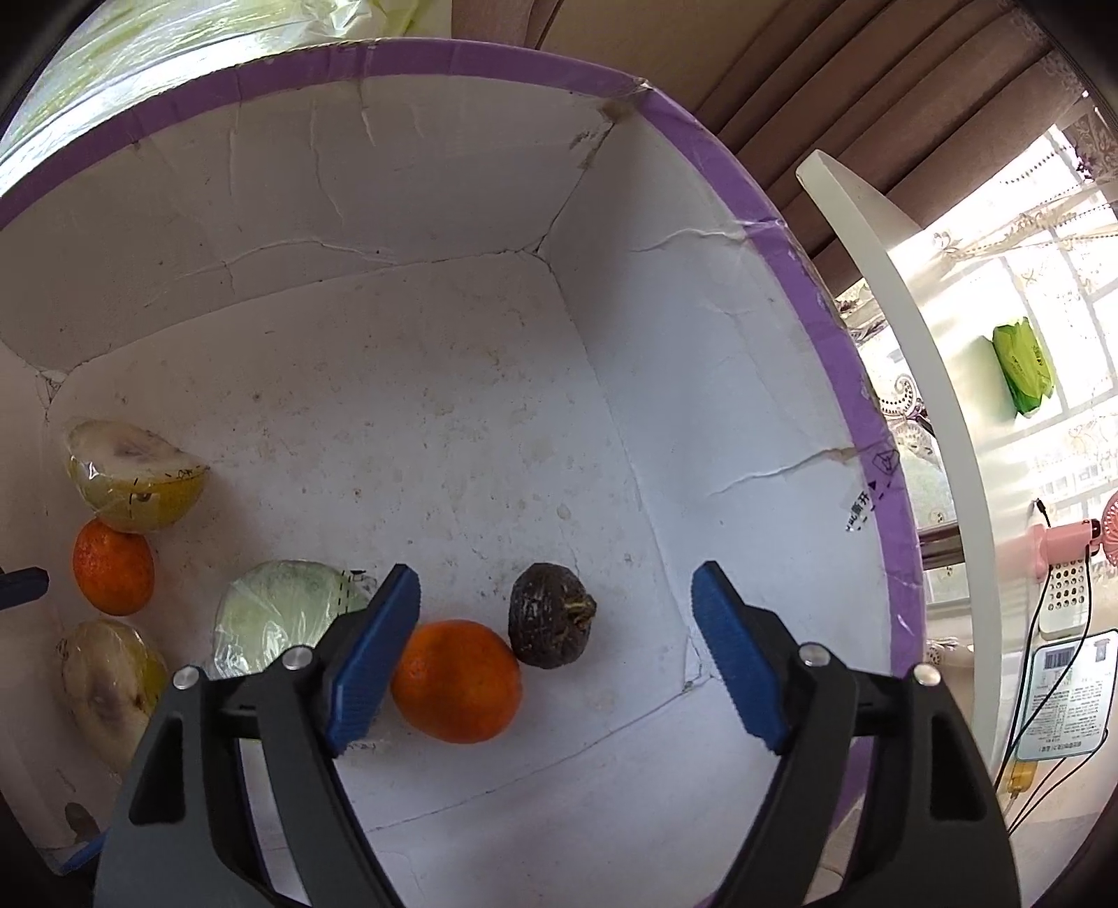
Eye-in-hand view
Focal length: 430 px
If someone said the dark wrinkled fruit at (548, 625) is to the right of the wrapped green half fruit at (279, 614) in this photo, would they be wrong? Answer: no
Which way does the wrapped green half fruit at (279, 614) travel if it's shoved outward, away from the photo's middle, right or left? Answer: left
